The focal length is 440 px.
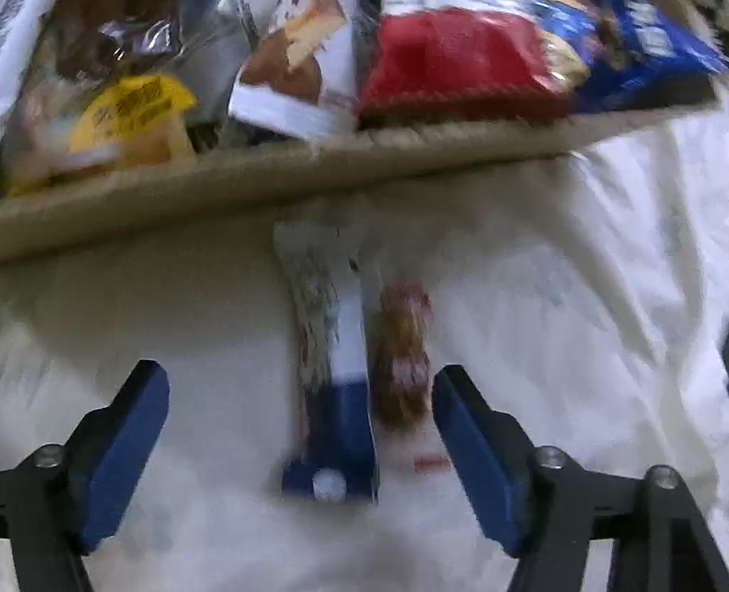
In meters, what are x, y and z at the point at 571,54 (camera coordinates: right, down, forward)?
(0.056, -0.059, 0.090)

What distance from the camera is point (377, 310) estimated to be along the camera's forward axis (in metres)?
0.145

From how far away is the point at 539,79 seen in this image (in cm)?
7.4

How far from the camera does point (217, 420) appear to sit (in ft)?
0.417

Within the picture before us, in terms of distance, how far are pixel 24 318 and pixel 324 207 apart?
116 mm

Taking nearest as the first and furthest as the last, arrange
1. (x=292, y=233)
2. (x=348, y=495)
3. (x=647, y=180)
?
(x=348, y=495), (x=292, y=233), (x=647, y=180)

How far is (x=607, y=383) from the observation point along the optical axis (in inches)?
6.27

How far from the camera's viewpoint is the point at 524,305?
0.160 metres

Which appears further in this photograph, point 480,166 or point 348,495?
point 480,166

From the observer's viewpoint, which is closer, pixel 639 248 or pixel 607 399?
pixel 607 399

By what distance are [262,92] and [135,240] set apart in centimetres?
7.9

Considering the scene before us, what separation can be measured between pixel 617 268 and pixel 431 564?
14.3cm

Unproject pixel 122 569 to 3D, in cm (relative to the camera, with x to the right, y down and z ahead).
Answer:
(-7.3, 9.3, 10.5)

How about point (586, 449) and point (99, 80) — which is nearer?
point (99, 80)

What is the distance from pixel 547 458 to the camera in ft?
0.248

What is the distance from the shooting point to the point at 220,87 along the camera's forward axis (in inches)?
3.45

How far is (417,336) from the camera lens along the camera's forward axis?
0.141 m

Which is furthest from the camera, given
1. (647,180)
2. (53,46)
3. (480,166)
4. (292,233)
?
(647,180)

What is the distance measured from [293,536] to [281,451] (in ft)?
0.096

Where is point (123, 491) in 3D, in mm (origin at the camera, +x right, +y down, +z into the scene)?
(-47, 41, 72)

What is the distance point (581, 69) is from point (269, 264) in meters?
0.112

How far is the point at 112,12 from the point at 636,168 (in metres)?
0.242

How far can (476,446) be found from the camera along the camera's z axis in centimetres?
8.6
